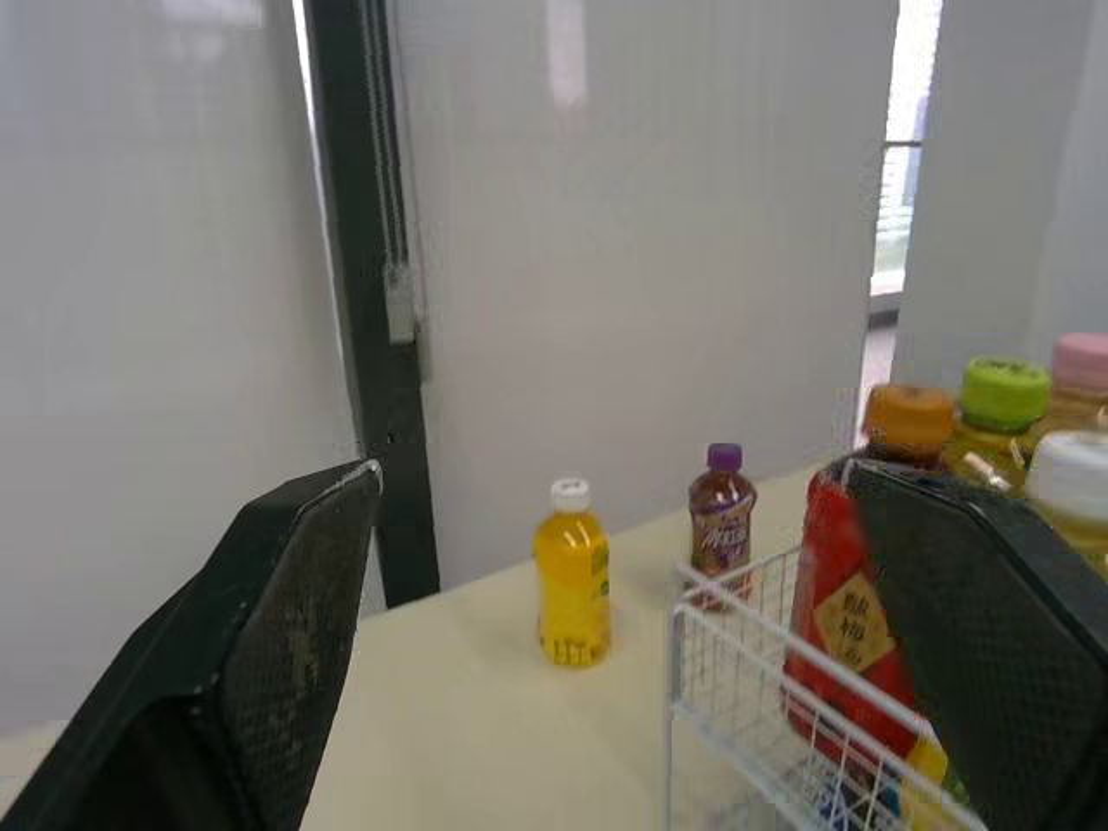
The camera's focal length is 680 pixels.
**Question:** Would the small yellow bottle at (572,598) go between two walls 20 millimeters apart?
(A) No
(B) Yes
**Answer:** (A) No

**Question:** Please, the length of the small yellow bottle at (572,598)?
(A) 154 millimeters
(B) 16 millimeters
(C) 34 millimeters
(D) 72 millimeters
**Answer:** (A) 154 millimeters

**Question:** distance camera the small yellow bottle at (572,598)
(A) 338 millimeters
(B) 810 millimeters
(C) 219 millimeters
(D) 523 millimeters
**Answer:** (D) 523 millimeters

